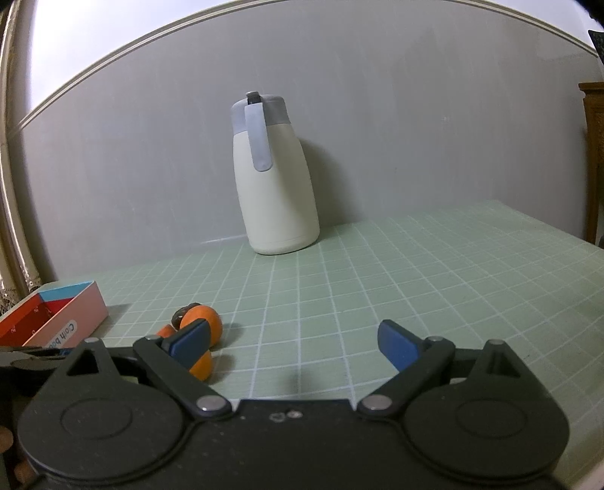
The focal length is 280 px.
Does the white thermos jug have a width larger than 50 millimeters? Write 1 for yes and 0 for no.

1

